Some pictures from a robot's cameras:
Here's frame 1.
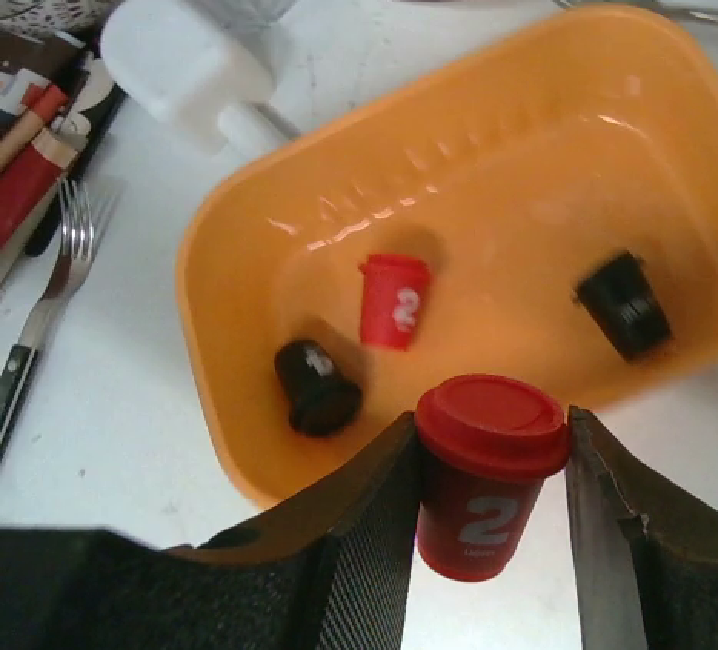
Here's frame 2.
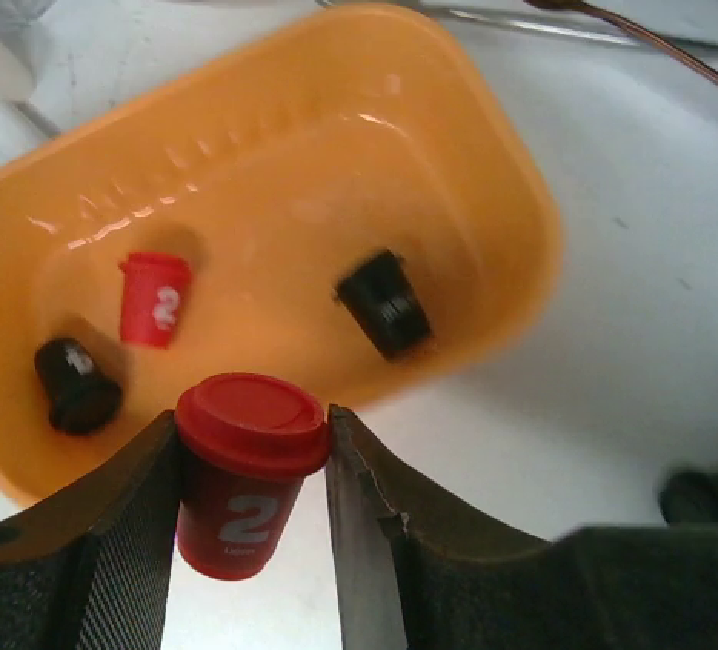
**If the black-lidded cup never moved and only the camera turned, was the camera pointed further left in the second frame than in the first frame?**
no

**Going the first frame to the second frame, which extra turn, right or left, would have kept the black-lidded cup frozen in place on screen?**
left

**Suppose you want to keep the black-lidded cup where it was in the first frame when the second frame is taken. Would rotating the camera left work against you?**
no

